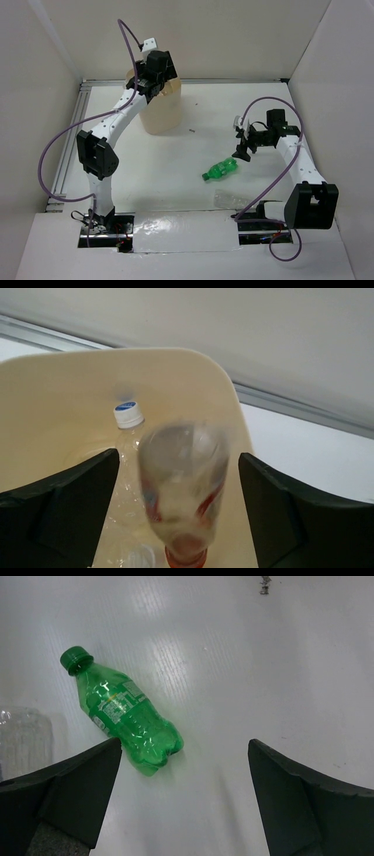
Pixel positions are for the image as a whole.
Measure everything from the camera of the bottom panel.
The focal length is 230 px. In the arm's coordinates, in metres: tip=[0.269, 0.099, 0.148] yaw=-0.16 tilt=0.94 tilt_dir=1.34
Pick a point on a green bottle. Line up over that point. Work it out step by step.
Green bottle: at (124, 717)
Where the gripper would land: (179, 738)
Offset right in the picture ≈ -0.055 m
Offset up in the picture ≈ 0.021 m
Picture right, in the arm's axes = (cos(yaw), sin(yaw)) = (cos(-0.16), sin(-0.16)) = (0.987, -0.159)
Picture up, in the arm's axes = (-sin(yaw), cos(yaw)) = (0.159, 0.987)
Move = offset right × picture right + offset up × picture up = -0.055 × (0.987, -0.159) + 0.021 × (0.159, 0.987) = (-0.051, 0.029) m
New position = tip + move = (0.269, 0.099) + (-0.051, 0.029) = (0.218, 0.128) m
Length of the move = √((-0.051)² + 0.029²) = 0.059 m
Lined up before the move (within 0.02 m)? 0.059 ≥ 0.02, so no
